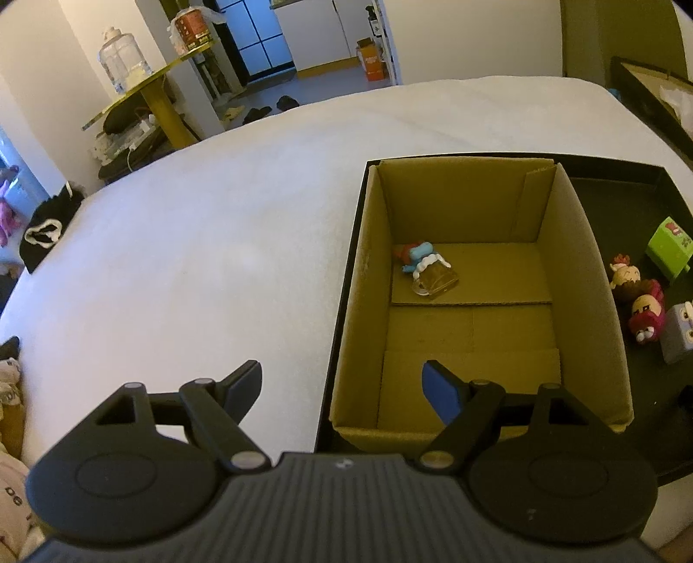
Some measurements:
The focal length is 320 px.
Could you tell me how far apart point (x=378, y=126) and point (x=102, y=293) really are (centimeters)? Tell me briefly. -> Straight line: 54.0 centimetres.
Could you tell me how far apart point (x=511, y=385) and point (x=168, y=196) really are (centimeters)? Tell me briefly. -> Straight line: 63.5 centimetres.
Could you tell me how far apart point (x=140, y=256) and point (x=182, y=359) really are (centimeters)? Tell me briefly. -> Straight line: 25.6 centimetres.
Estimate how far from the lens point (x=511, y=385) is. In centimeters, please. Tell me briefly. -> It's about 19.8 centimetres away.
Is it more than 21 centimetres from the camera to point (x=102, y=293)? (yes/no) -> yes
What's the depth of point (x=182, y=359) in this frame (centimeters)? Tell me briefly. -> It's about 30.2 centimetres away.
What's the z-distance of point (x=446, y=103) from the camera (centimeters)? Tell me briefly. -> I'd estimate 48.5 centimetres.
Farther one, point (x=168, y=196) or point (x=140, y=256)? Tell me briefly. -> Point (x=168, y=196), I'd say.
